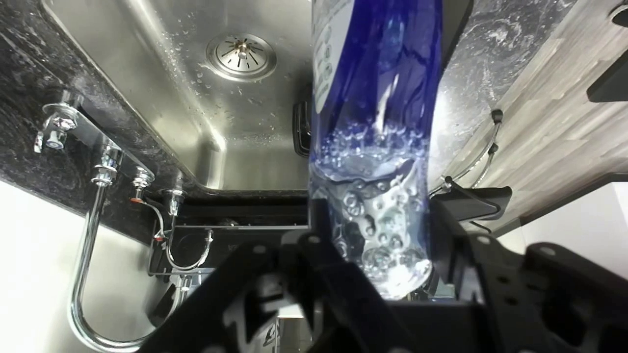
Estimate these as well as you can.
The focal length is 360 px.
Q: How wide is the round drain where the fingers would close on it in centimeters?
A: 11.2 centimeters
Q: Does the bottle or the round drain sit farther from the camera?
A: The round drain
